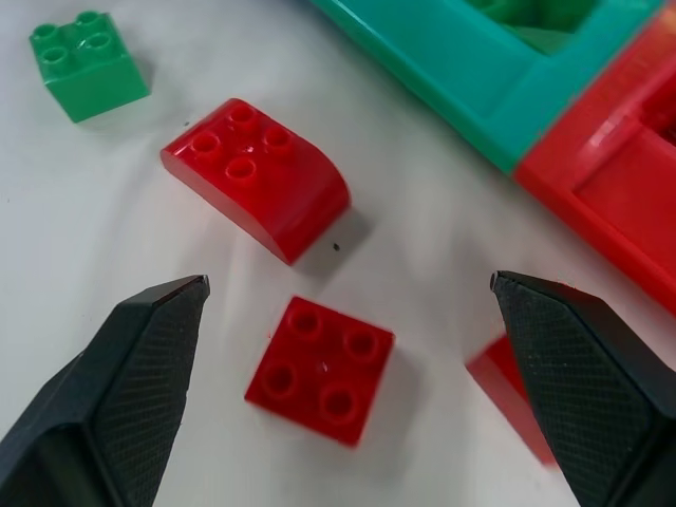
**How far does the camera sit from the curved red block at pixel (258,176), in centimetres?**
Approx. 12.9 cm

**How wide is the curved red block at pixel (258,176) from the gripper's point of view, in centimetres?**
Approx. 3.4 cm

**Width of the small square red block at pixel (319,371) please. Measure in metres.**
Approx. 0.030 m

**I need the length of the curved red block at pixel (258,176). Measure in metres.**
Approx. 0.057 m

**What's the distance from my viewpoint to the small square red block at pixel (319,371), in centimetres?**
Approx. 10.8 cm

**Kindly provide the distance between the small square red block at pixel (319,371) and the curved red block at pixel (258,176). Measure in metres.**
Approx. 0.061 m

